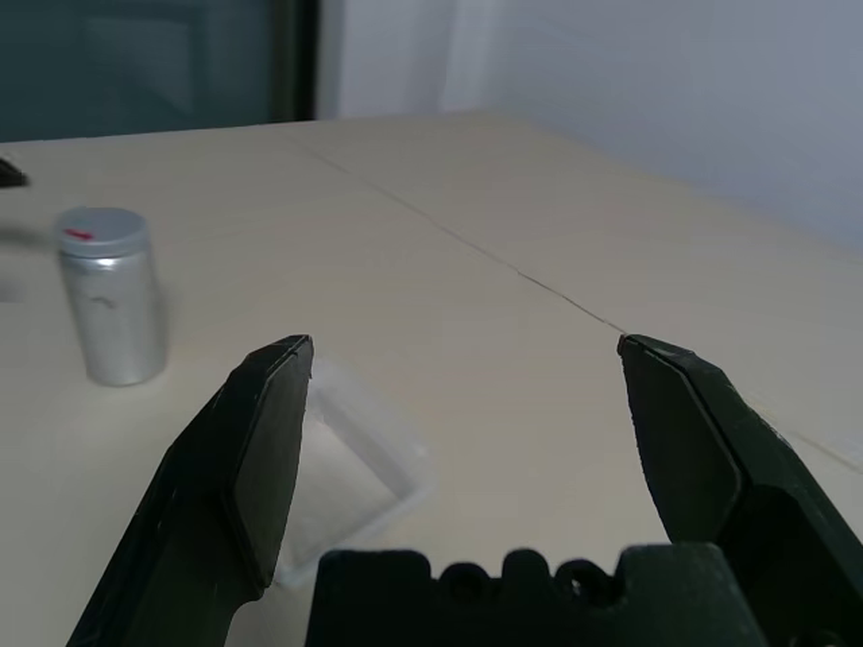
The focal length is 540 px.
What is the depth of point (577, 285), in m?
0.60
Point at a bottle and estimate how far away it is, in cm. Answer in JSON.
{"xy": [111, 297], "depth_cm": 34.1}
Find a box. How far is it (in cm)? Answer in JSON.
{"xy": [344, 460], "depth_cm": 35.7}
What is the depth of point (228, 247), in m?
0.57
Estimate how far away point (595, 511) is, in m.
0.35
